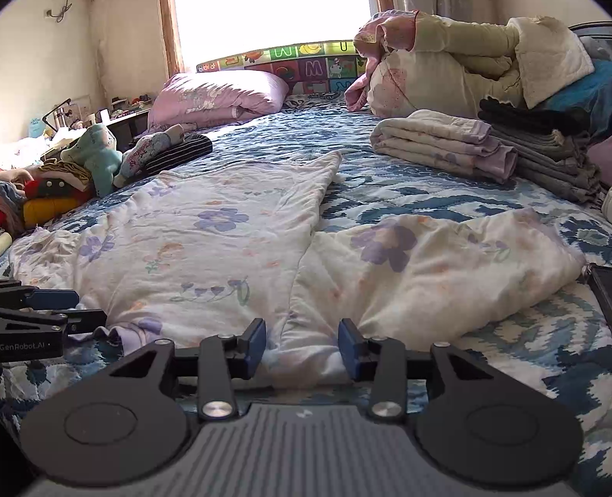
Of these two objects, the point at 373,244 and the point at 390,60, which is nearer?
the point at 373,244

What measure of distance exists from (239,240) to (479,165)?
34.2 centimetres

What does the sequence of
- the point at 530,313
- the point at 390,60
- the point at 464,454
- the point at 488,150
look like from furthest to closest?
the point at 390,60, the point at 488,150, the point at 530,313, the point at 464,454

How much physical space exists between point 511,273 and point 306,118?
3.285 feet

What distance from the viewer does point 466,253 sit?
7.06 inches

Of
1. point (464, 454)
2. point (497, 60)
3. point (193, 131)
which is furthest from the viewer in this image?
point (193, 131)

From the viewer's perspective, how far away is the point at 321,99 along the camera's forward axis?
1.568 meters

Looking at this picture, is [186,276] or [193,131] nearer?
[186,276]

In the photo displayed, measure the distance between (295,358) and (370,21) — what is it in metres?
0.955

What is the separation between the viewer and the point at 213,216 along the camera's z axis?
278mm

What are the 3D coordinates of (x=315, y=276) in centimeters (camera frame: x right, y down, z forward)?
(0.6, 1.8, 18.7)

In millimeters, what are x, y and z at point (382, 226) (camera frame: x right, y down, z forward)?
(56, -16, 207)

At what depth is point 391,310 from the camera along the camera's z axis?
15.2 centimetres

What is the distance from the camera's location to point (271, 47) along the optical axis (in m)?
1.446

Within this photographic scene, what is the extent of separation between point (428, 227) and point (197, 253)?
0.605 feet

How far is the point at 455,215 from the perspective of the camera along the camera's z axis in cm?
26.2

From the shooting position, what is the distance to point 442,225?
0.202m

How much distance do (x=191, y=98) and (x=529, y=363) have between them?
4.739 ft

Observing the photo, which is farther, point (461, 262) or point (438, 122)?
point (438, 122)

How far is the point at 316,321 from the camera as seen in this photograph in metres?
0.157

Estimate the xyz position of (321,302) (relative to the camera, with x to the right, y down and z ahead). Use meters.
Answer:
(0.009, 0.032, 0.169)

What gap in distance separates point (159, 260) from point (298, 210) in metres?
0.131

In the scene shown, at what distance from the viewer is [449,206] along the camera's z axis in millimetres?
282
